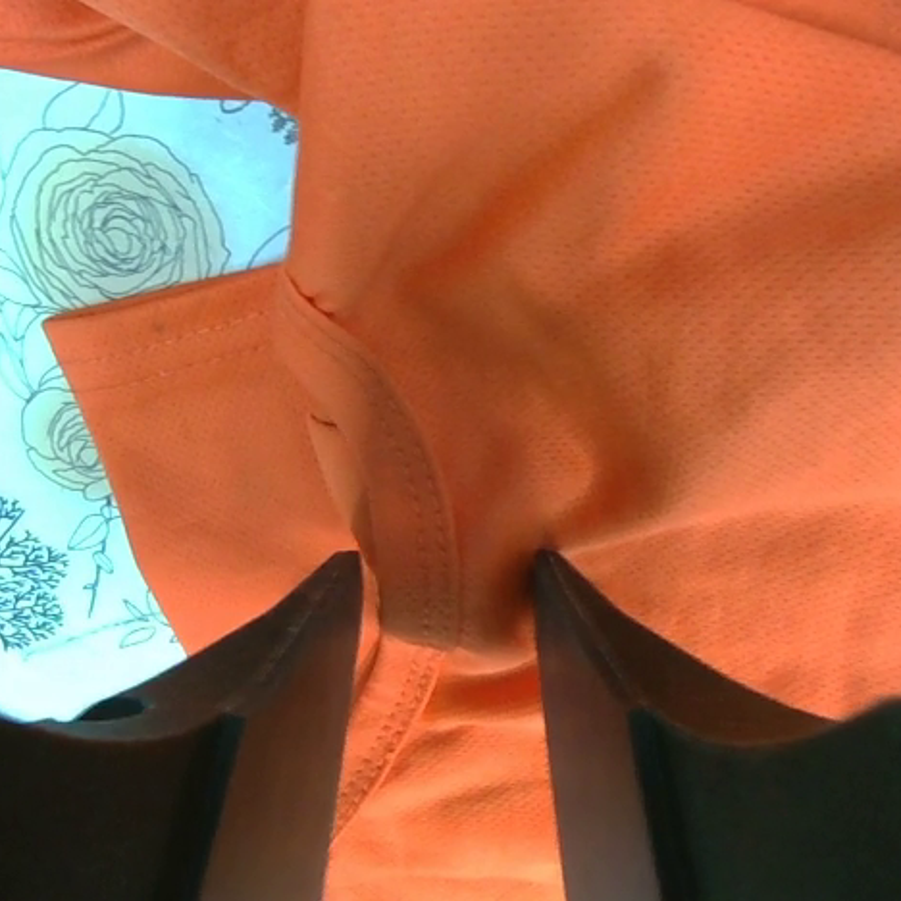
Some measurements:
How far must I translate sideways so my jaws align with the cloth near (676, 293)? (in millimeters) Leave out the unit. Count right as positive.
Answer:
37
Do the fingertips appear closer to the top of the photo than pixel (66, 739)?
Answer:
yes
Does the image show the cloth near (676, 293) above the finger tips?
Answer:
yes
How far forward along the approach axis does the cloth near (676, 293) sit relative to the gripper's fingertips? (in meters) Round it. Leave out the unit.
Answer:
0.02
